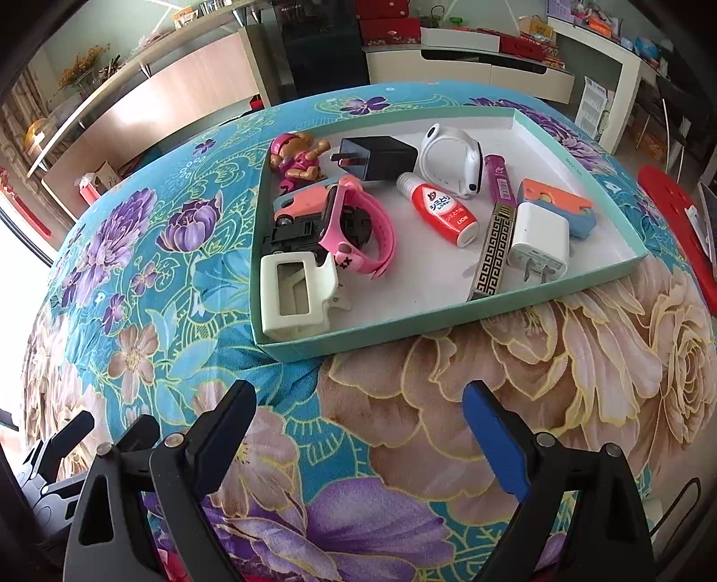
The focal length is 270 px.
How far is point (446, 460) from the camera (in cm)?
12.1
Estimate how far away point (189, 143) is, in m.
0.349
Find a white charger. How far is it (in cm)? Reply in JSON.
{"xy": [541, 235], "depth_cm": 14.2}
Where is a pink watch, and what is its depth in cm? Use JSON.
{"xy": [349, 193], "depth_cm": 17.2}
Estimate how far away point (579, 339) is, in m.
0.133
